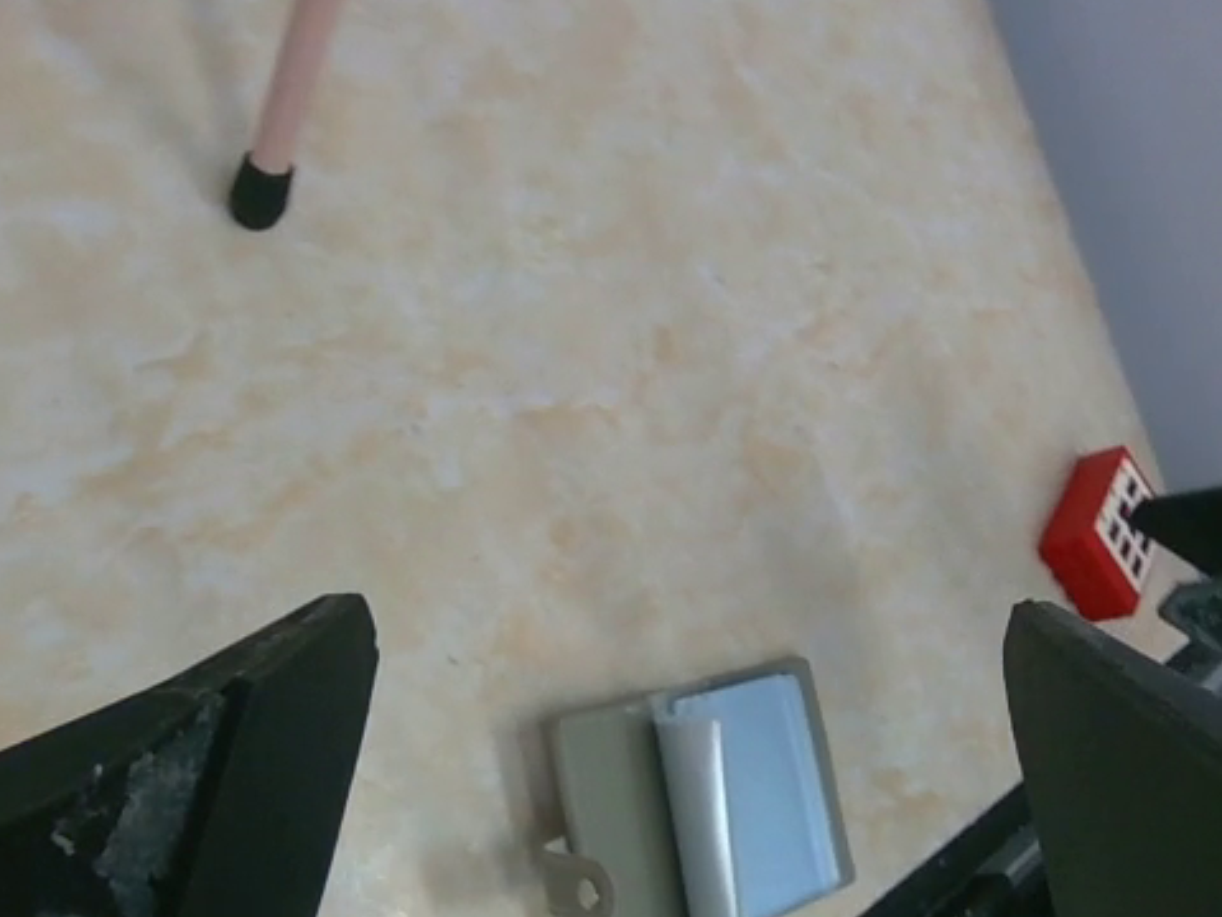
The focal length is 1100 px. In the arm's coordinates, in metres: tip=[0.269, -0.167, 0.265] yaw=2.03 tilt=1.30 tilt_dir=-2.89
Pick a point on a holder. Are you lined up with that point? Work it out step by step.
Holder: at (703, 818)
Spot straight below the gripper: (174, 779)
Gap right in the image ≈ 0.179 m
Gap up in the image ≈ -0.005 m
Image right, in the arm's axes = (cos(yaw), sin(yaw)) = (cos(2.03), sin(2.03)) = (-0.443, 0.896)
Image up, in the arm's axes = (-sin(yaw), cos(yaw)) = (-0.896, -0.443)
Move = gap right × image right + gap up × image up = 0.179 × (-0.443, 0.896) + (-0.005) × (-0.896, -0.443) = (-0.075, 0.163) m
New position = tip + move = (0.269, -0.167) + (-0.075, 0.163) = (0.194, -0.004) m
Distance to move = √((-0.075)² + 0.163²) = 0.179 m
Lined up (within 0.02 m)? 0.179 ≥ 0.02, so no
